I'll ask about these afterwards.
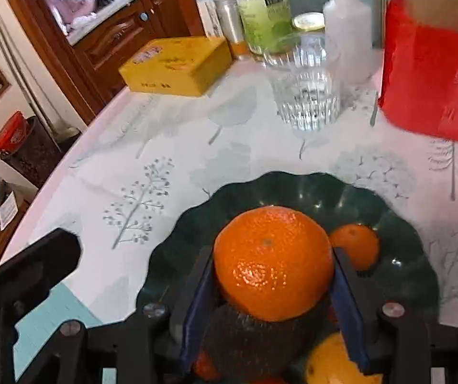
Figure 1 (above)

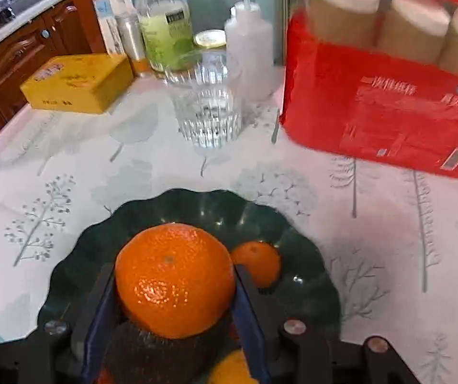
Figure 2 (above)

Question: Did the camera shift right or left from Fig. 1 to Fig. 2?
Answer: right

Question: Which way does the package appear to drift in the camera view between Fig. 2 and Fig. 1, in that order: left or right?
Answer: right

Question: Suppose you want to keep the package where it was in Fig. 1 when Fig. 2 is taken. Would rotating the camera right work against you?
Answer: yes

